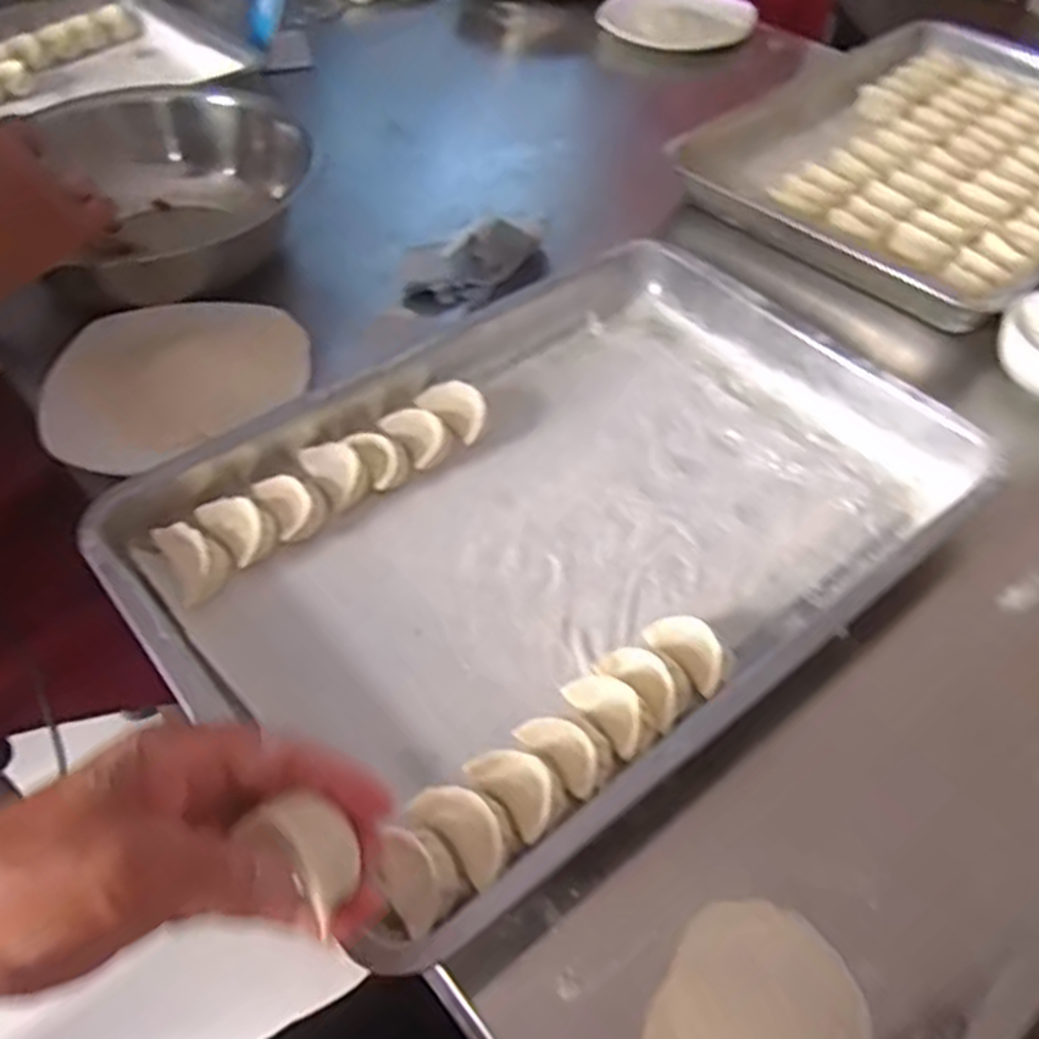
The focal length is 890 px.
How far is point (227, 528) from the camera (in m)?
0.550
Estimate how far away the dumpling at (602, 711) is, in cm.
47.9
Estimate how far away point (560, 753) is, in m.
0.452
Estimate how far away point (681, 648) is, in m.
0.491
